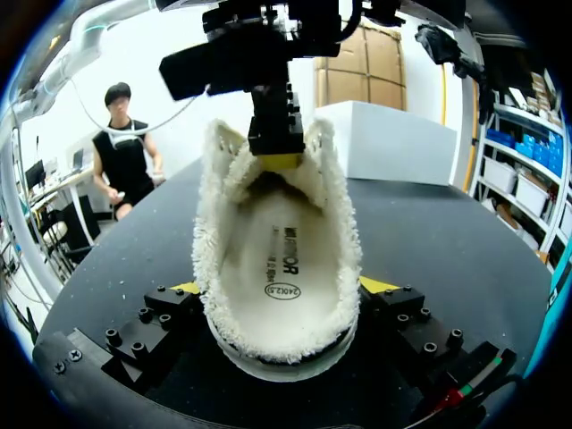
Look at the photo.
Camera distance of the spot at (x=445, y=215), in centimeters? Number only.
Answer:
20.6
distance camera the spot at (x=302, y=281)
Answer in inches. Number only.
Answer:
3.7
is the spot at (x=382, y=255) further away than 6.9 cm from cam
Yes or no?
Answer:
yes
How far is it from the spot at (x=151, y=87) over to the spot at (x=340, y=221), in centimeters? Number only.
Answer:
200.3
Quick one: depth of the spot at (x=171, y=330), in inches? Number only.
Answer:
2.1
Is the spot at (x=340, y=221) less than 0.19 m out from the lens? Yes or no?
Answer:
yes
